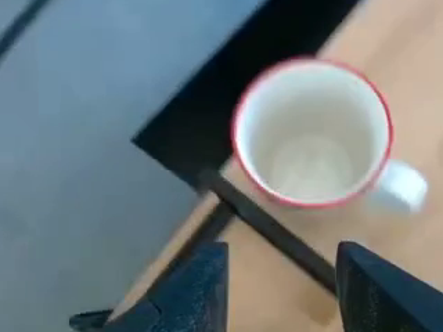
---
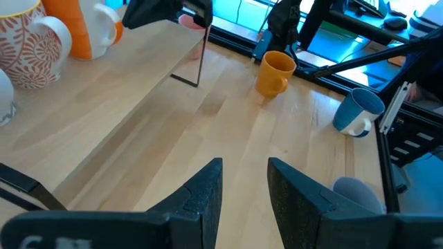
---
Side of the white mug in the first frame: right.
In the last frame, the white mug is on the left.
